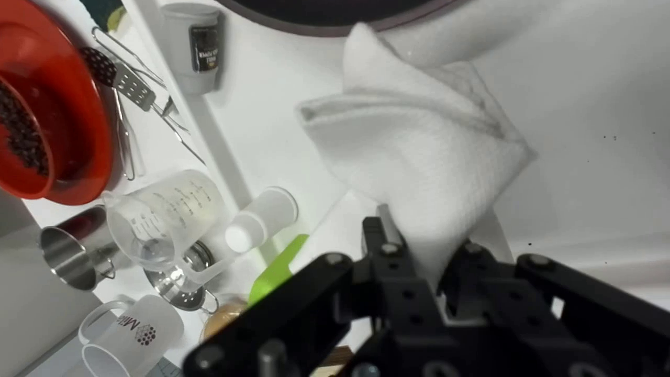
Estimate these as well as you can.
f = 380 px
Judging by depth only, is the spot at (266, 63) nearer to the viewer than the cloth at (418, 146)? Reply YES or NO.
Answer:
NO
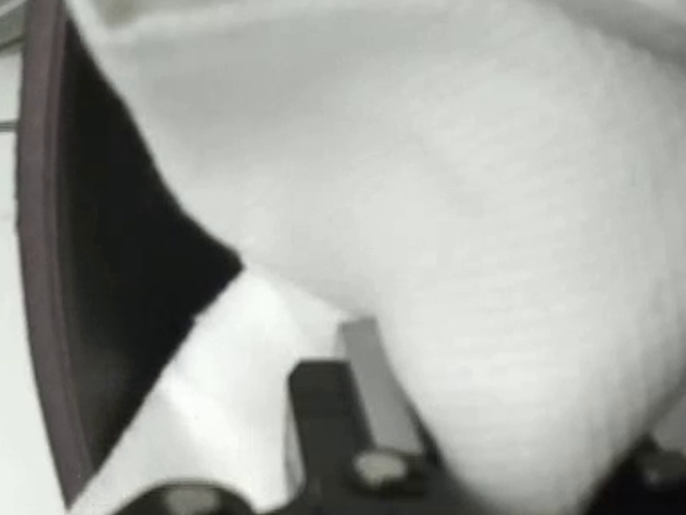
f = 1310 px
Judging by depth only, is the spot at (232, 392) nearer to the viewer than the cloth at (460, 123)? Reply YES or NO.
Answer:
NO
